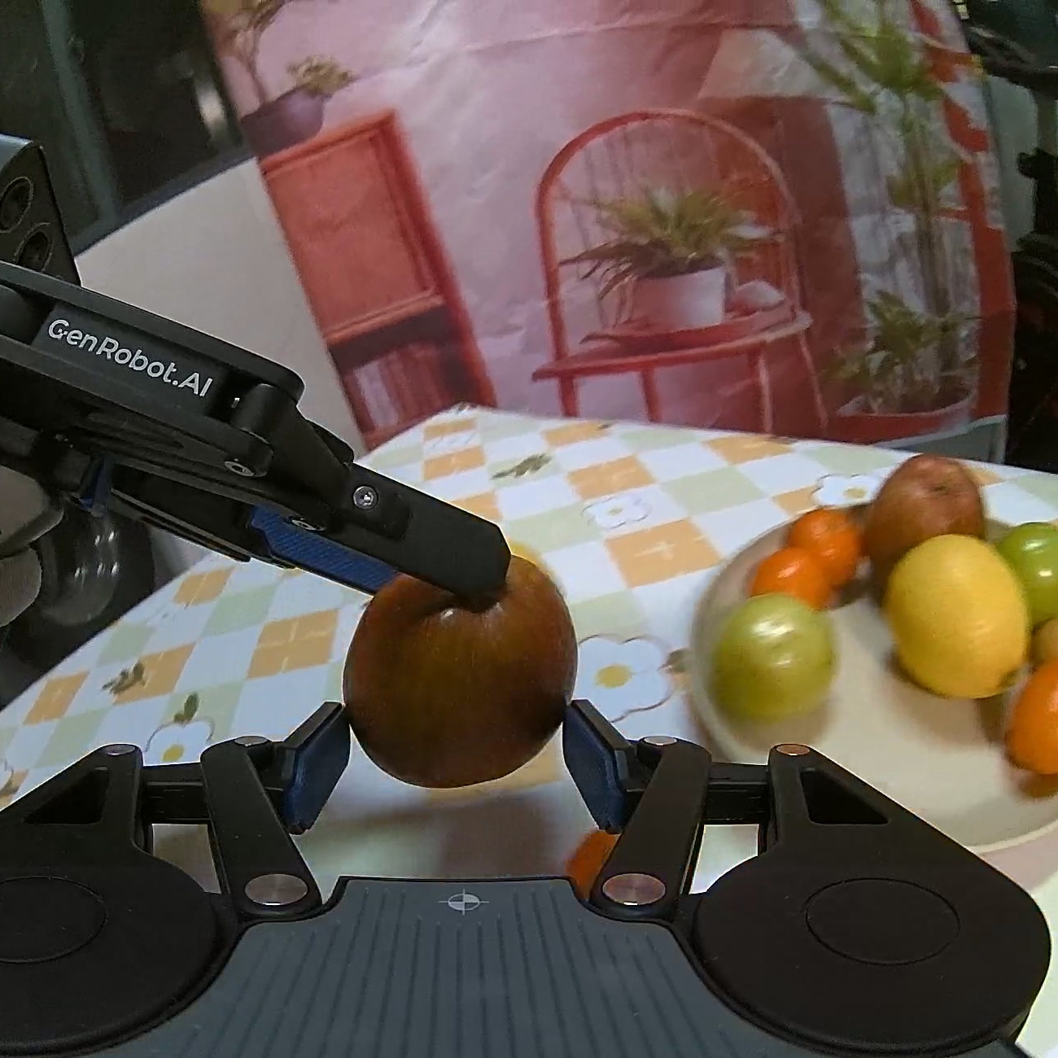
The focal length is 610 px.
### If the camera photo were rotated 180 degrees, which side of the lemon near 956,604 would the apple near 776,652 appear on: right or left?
right

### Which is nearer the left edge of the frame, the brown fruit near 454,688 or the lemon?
the brown fruit

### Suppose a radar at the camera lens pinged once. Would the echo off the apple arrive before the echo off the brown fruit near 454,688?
no

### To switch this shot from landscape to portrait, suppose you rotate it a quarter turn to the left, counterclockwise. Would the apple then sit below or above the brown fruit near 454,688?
above

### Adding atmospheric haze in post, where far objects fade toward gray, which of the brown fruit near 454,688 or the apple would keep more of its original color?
the brown fruit

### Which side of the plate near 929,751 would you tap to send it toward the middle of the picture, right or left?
right

